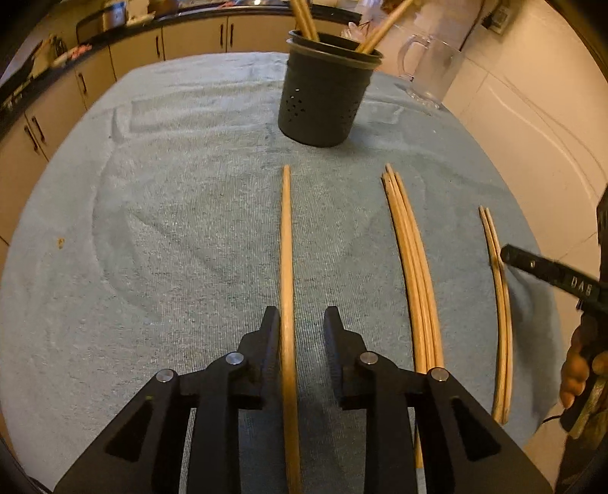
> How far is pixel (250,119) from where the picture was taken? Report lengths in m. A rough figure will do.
Close to 0.21 m.
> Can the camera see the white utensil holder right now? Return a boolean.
False
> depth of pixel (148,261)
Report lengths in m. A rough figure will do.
Looks like 0.13 m.
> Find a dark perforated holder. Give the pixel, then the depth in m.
(323,102), 0.16 m
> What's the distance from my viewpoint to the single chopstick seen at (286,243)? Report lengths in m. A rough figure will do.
It's 0.15 m away.
